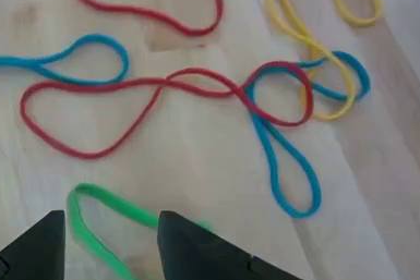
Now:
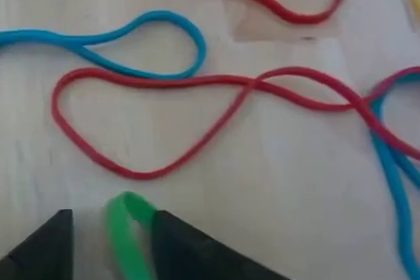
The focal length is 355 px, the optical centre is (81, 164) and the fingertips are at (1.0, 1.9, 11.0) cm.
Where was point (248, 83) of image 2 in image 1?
[161, 82]
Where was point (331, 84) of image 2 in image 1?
[218, 78]
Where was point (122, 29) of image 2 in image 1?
[66, 51]
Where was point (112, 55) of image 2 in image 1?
[61, 69]
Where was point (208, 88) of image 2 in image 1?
[133, 88]
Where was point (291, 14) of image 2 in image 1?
[188, 29]
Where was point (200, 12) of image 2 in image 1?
[122, 32]
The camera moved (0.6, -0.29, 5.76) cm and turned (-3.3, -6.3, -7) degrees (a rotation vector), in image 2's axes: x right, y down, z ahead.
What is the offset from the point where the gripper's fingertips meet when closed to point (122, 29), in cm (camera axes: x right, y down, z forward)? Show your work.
Same point in image 1: (66, 51)
Lens distortion: small
With the camera's turn undone = (66, 51) rotated by (3.3, 6.3, 7) degrees = (121, 29)
Parallax in x = 121 - 122 = -1 px, too small to triangulate
Depth ≈ 10.4 cm
Right of the camera = (x - centre x) × depth / focal length = (122 - 81) × 10.4 / 355 = 1.2 cm
Down from the camera = (y - centre y) × depth / focal length = (29 - 164) × 10.4 / 355 = -4.0 cm
Offset = (right, down, depth) - fingertips = (1.2, -4.0, 10.4) - (1.0, 1.9, 11.0) = (0.2, -5.9, -0.6) cm
Between the fingers? no
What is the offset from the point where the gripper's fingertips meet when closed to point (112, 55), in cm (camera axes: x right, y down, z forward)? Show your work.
Same point in image 1: (61, 69)
Lens distortion: small
With the camera's turn undone = (61, 69) rotated by (3.3, 6.3, 7) degrees = (113, 47)
Parallax in y = 47 - 55 = -8 px, too small to triangulate
Depth ≈ 10.1 cm
Right of the camera = (x - centre x) × depth / focal length = (112 - 81) × 10.1 / 355 = 0.9 cm
Down from the camera = (y - centre y) × depth / focal length = (55 - 164) × 10.1 / 355 = -3.1 cm
Offset = (right, down, depth) - fingertips = (0.9, -3.1, 10.1) - (1.0, 1.9, 11.0) = (-0.1, -5.0, -0.9) cm
Between the fingers? no
